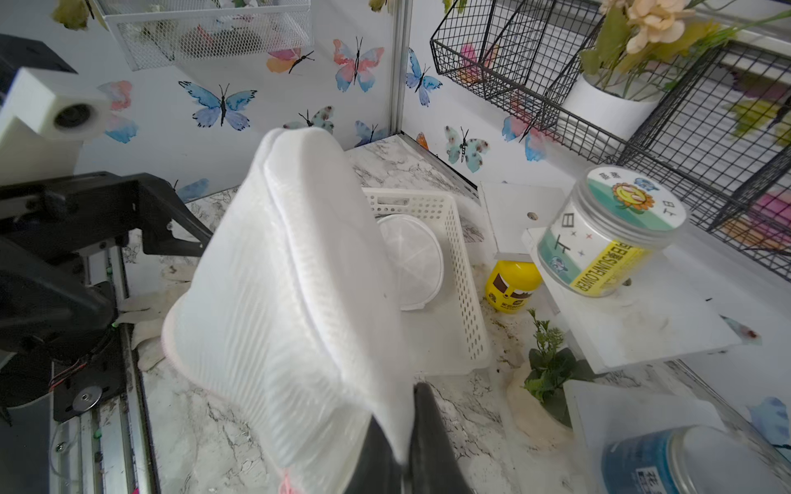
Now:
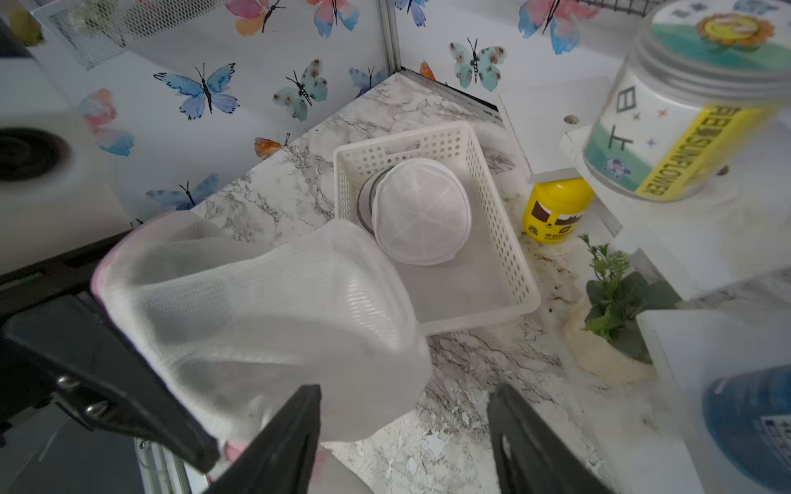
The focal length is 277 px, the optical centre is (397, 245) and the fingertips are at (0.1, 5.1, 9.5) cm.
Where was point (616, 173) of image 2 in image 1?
[558, 268]
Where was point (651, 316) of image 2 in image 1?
[574, 384]
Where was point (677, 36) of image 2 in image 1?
[600, 191]
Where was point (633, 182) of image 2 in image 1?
[568, 278]
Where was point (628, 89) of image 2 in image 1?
[570, 214]
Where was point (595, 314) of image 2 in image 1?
[533, 377]
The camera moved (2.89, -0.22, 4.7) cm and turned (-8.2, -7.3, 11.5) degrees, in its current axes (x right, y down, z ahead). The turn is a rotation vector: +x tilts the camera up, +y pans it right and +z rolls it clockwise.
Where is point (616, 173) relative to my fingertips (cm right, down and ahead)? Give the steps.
In image 1: (558, 268)
Lens distortion: small, but non-square pixels can throw off triangulation
Depth ≈ 20.3 cm
Right of the camera ≈ 16.1 cm
Down from the camera ≈ -4.9 cm
Offset = (right, down, depth) − fingertips = (16.1, -4.9, 20.3) − (0.1, 5.1, 9.5) = (16.0, -10.0, 10.8) cm
Would closing now pinch that exact spot? no
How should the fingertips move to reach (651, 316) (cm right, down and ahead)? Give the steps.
In image 1: (574, 384)
Lens distortion: small, but non-square pixels can throw off triangulation
Depth ≈ 22.8 cm
Right of the camera ≈ 21.0 cm
Down from the camera ≈ 5.5 cm
Offset = (right, down, depth) − fingertips = (21.0, 5.5, 22.8) − (0.1, 5.1, 9.5) = (20.9, 0.4, 13.3) cm
Would closing now pinch that exact spot? no
